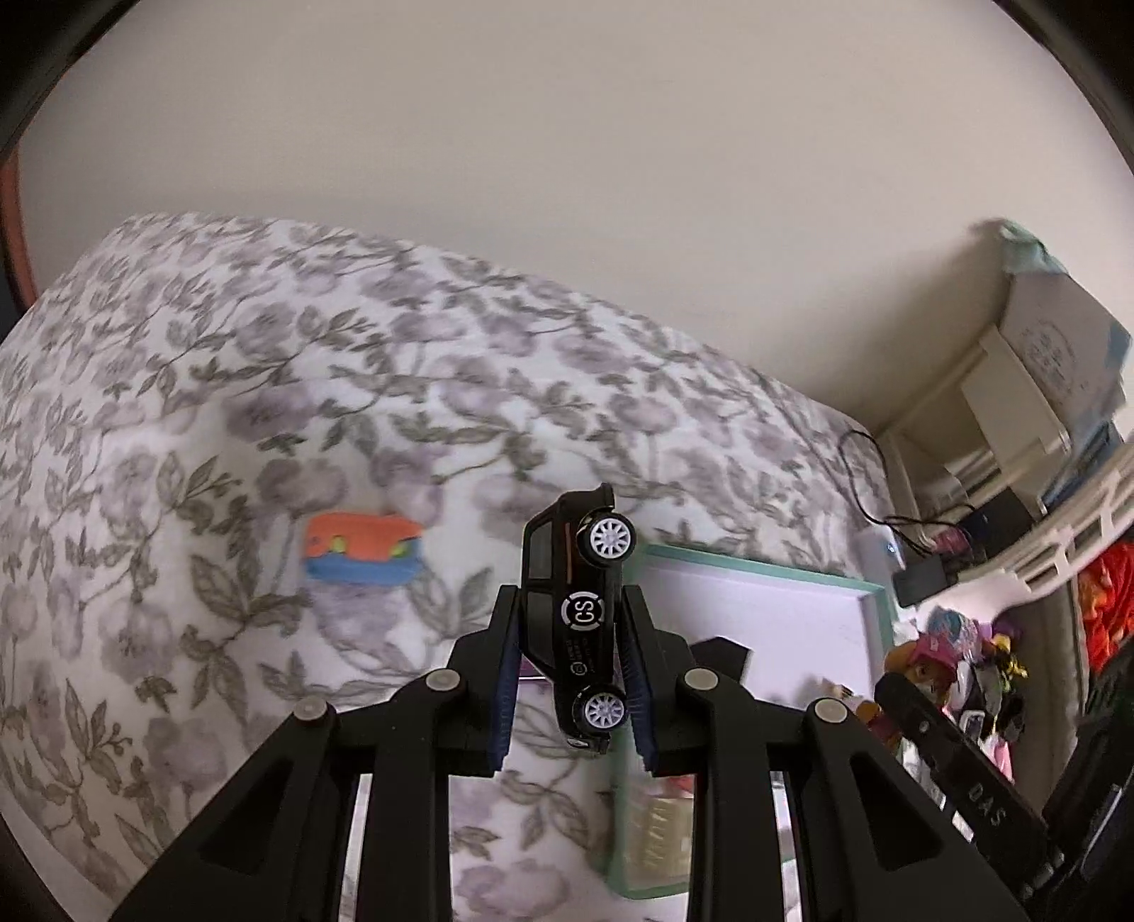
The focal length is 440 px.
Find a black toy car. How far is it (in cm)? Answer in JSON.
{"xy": [576, 545], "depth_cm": 10.6}
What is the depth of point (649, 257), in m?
0.435
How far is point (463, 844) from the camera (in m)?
0.176
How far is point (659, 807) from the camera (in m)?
0.205
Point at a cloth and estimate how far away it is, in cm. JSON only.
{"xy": [214, 382], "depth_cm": 26.1}
